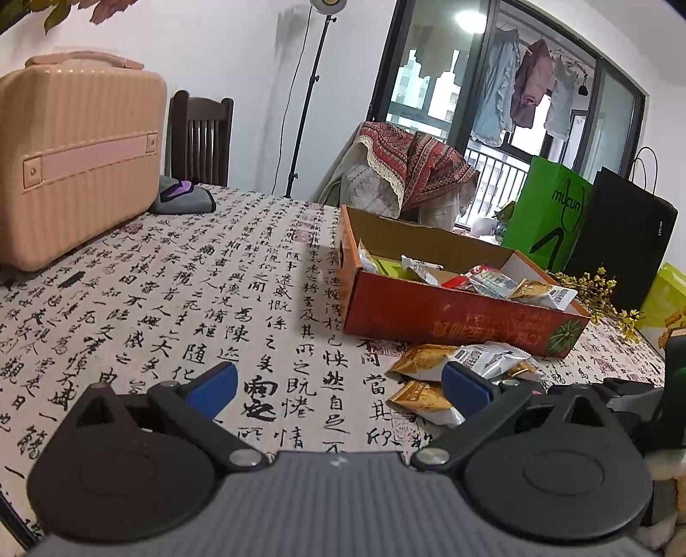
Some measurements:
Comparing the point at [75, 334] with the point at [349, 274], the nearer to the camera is the point at [75, 334].
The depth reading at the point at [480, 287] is 405 mm.
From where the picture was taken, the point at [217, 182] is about 1075 mm away.
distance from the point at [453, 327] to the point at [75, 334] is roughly 363 mm
